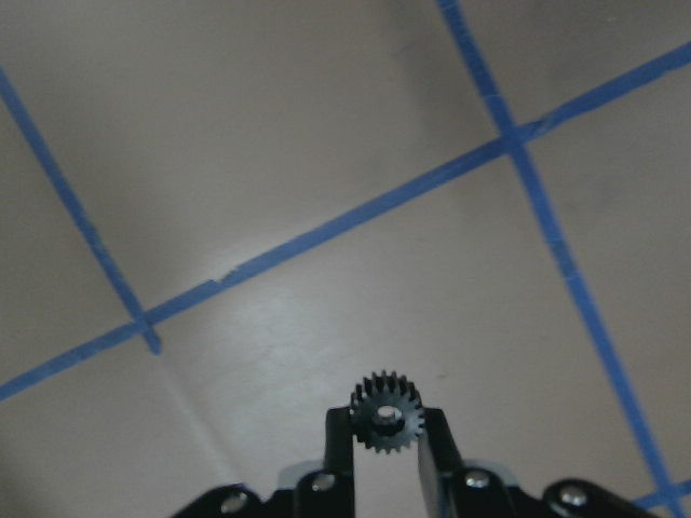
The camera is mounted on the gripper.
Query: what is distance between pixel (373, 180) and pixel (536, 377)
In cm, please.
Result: 15.4 centimeters
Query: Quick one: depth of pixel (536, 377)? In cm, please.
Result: 30.4 centimeters
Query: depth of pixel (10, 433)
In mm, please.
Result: 337 millimeters
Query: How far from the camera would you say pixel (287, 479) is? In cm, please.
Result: 33.0 centimeters
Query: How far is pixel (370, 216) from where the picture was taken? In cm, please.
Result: 29.1 centimeters
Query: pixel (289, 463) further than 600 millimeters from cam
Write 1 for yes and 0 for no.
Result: 0
